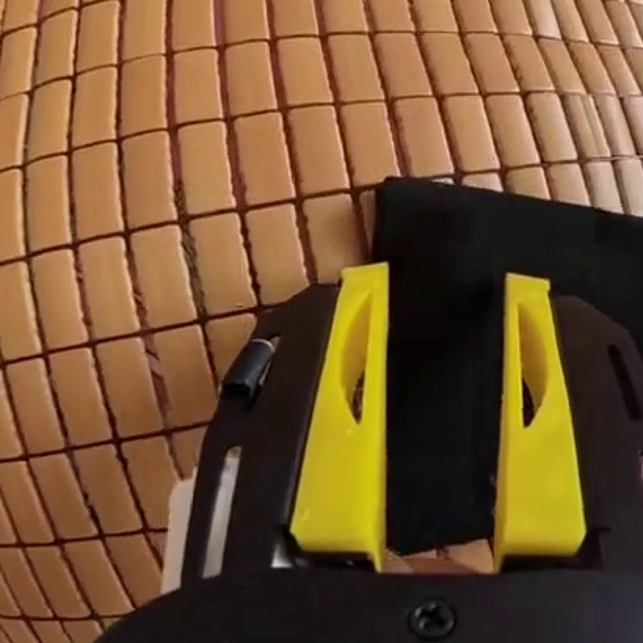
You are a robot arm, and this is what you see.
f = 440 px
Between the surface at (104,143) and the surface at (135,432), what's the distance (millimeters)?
About 120 mm.
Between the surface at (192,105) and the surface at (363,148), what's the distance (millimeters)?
About 78 mm.
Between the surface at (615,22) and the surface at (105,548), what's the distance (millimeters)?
About 406 mm.
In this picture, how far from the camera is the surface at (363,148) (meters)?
About 0.183 m.
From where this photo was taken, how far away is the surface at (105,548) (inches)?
About 7.1 in.
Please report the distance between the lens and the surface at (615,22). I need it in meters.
About 0.196 m.
